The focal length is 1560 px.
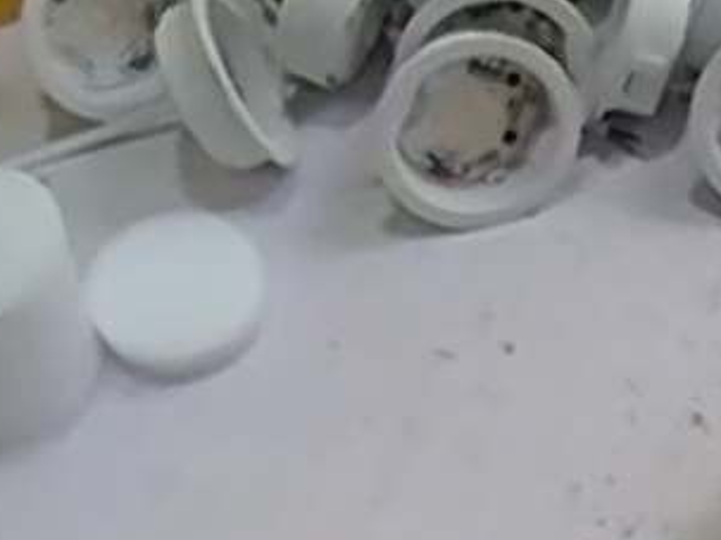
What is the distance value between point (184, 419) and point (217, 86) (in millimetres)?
117

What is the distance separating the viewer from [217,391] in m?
0.535

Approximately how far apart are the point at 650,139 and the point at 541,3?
7.1 centimetres

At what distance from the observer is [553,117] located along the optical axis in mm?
562

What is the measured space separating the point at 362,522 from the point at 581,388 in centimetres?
8.6

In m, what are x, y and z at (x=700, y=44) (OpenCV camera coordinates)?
(0.129, -0.086, 0.584)

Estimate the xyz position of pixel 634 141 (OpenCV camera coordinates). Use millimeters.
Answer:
(103, -49, 583)

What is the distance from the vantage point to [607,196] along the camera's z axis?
574mm

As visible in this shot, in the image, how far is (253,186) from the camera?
59.1cm

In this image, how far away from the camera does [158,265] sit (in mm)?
563

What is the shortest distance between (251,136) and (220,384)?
0.294ft

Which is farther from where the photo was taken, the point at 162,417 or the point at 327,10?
the point at 327,10

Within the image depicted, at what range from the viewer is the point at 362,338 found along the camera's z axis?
0.544 metres

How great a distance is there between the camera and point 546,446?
0.510 m

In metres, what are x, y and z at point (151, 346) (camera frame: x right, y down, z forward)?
(-0.071, 0.026, 0.545)

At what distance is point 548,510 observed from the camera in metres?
0.496

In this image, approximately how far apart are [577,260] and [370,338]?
3.13 inches

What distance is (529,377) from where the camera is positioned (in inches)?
20.74

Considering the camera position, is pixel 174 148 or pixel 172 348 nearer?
pixel 172 348

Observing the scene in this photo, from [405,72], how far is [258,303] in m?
0.096
